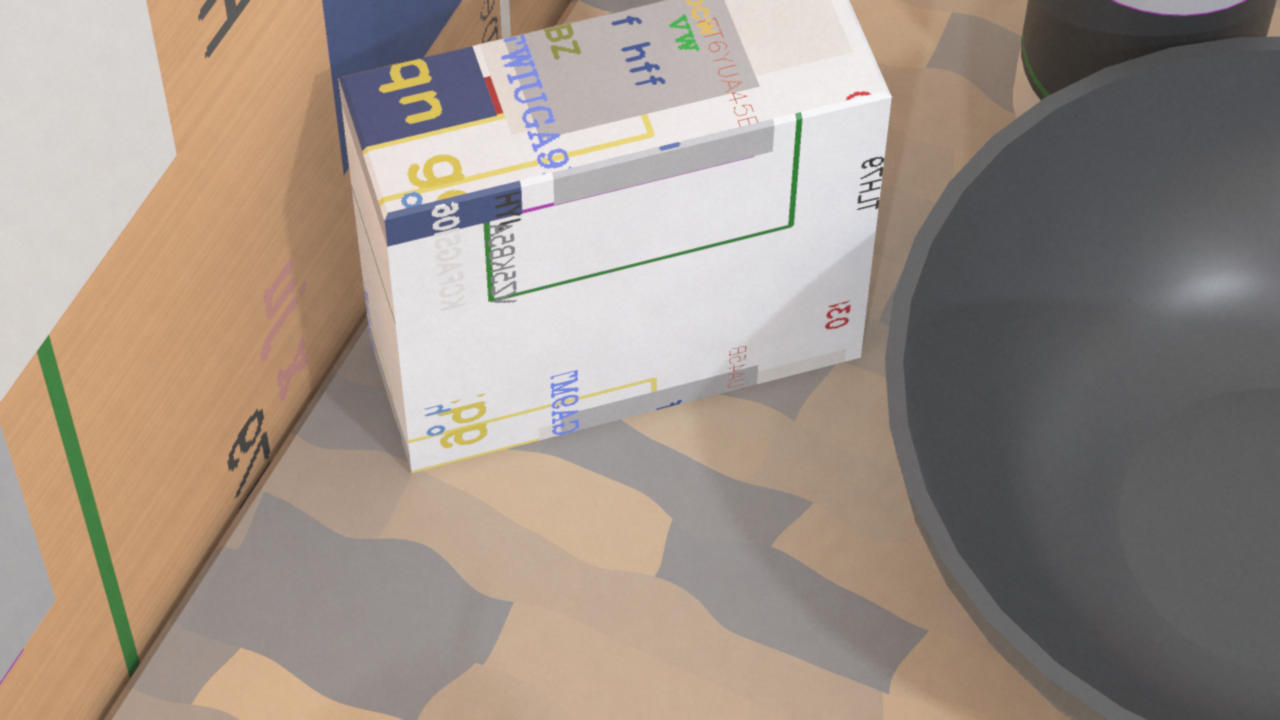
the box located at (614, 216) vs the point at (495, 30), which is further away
the point at (495, 30)
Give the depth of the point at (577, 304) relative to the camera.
approx. 532 mm
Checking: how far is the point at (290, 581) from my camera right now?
approx. 550 mm
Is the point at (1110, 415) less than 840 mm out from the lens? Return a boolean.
true
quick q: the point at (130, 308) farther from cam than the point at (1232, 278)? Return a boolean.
false
